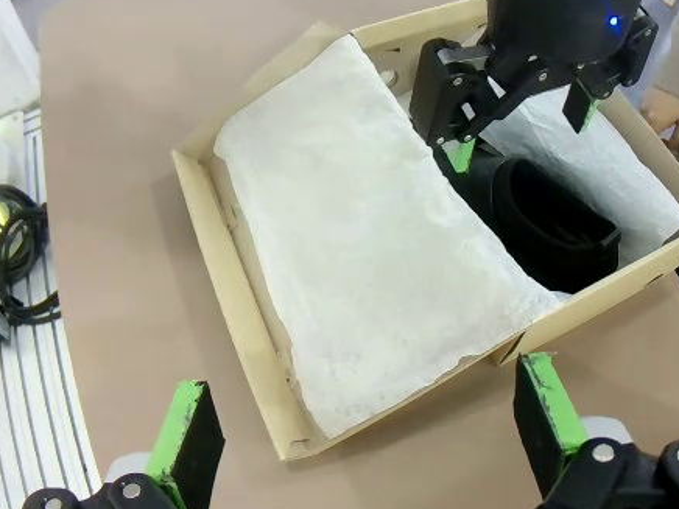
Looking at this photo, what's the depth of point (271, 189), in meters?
Approximately 0.533 meters.
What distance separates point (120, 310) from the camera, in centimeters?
It's about 52.9 centimeters away.
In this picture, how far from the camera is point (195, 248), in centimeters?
It's 55.7 centimeters away.
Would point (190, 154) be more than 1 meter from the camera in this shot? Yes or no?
no
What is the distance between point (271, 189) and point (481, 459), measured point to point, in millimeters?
Straight line: 312 millimeters.
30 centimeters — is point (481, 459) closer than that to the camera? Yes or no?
no
